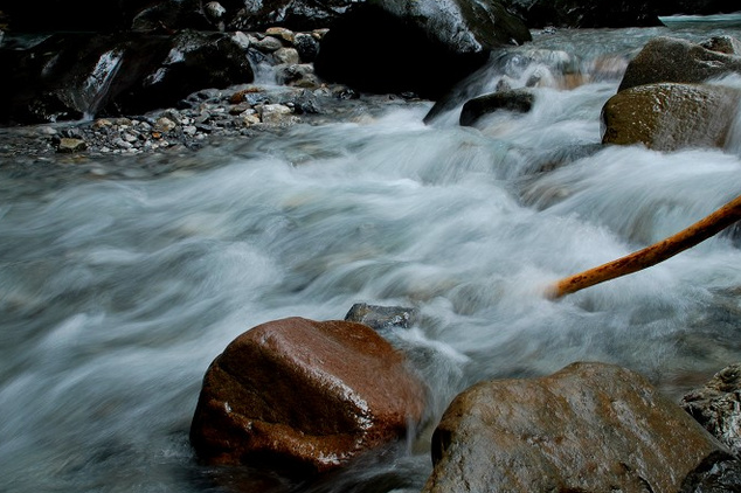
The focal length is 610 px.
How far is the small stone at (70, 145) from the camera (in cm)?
795.5
